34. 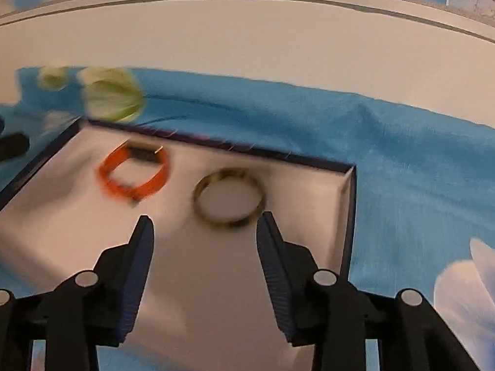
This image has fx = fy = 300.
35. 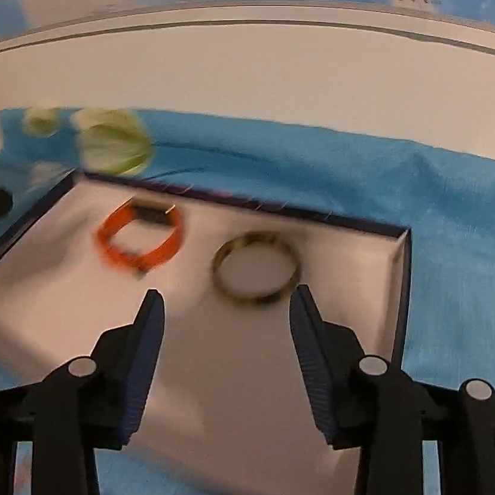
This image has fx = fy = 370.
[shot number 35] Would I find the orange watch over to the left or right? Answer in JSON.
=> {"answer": "left"}
